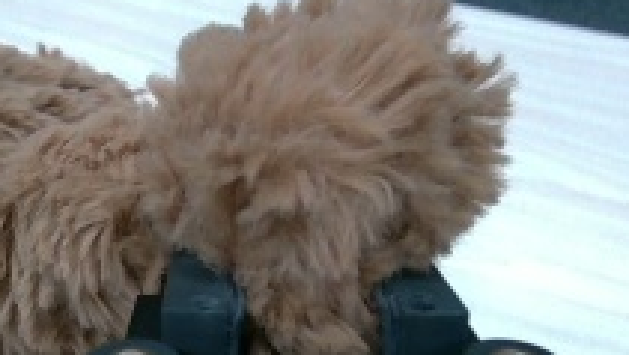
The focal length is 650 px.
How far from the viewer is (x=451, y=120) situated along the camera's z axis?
0.298 feet

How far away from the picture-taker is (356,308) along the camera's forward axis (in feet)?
0.27

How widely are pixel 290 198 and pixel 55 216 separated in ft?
0.14

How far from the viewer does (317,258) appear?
8.2 centimetres

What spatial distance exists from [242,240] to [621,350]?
23.9 cm

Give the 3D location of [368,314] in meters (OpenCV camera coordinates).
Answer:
(0.007, 0.018, 0.084)

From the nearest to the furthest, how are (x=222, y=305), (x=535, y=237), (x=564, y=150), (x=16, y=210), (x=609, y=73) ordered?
(x=222, y=305) → (x=16, y=210) → (x=535, y=237) → (x=564, y=150) → (x=609, y=73)

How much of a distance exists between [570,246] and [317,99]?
0.25 m

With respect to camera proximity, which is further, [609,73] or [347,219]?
[609,73]

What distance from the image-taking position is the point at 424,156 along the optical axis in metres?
0.09

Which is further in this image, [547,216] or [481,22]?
[481,22]

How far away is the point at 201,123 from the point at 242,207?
1.3 cm

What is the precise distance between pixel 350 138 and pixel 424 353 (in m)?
0.03

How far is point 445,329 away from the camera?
0.08 m

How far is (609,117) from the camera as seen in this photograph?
1.172 ft

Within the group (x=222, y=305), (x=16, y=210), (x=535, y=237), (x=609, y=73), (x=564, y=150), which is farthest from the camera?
(x=609, y=73)

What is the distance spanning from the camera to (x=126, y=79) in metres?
0.35

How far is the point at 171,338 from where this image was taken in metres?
0.07

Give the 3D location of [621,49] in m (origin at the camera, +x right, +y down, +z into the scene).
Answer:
(0.170, -0.071, 0.394)

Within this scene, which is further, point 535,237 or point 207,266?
point 535,237

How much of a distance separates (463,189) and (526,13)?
1489 millimetres

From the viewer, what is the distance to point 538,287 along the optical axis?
0.946 feet

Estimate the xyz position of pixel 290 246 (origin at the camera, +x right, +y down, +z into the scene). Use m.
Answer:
(-0.003, 0.009, 0.082)
